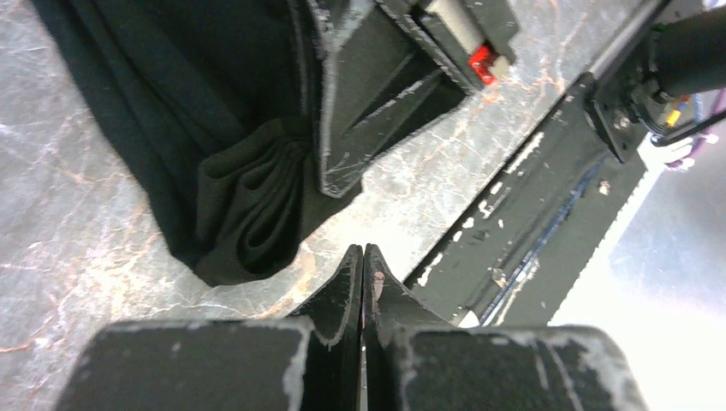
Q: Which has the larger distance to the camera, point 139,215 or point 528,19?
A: That would be point 528,19.
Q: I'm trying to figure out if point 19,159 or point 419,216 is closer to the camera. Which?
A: Point 19,159 is the nearer one.
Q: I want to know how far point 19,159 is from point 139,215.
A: Estimated: 4.6 centimetres.
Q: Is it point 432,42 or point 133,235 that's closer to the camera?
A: Point 432,42, by the look of it.
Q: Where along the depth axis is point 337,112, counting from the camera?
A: It's 14.0 centimetres away.
